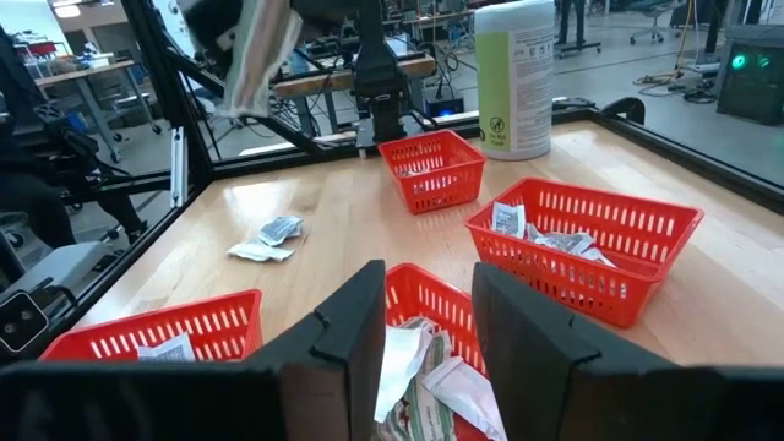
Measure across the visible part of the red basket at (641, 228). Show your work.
Physical size ≈ 15.1 cm
Edge pixels: (497, 197), (666, 272)
Apparent size = √((666 - 497)² + (272 - 197)²) = 185 px
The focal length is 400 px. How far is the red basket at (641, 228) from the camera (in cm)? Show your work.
Distance = focal length · physical size / apparent size = 400 · 15.1 / 185 = 32.6 cm
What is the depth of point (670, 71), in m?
2.896
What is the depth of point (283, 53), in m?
0.300
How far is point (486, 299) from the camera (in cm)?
9.3
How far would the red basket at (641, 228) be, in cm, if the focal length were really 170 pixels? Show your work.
Distance = focal length · physical size / apparent size = 170 · 15.1 / 185 = 13.9 cm
